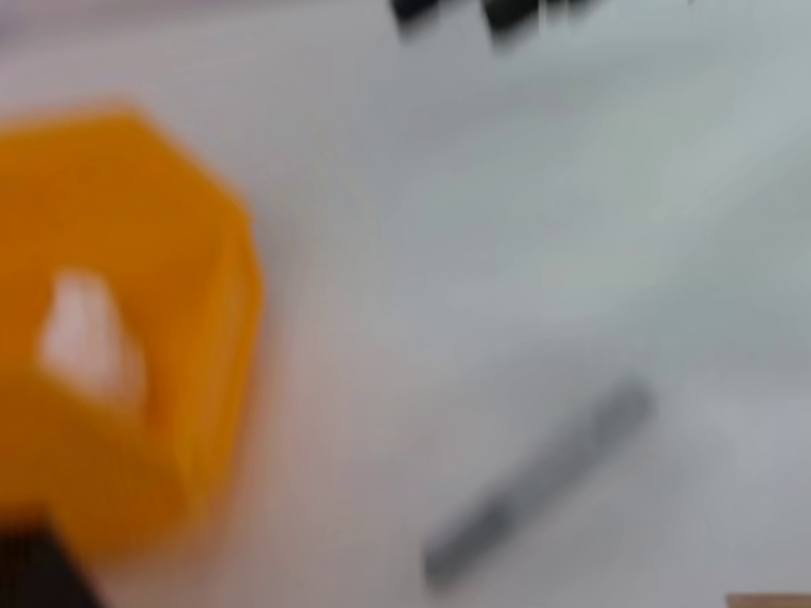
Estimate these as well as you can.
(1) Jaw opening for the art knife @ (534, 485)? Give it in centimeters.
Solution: Around 2 centimeters.
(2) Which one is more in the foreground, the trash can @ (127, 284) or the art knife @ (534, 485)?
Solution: The art knife.
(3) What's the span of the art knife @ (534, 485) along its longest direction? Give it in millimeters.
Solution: Around 116 millimeters.
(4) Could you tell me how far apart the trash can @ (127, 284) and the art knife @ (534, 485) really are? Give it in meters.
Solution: Around 0.21 meters.
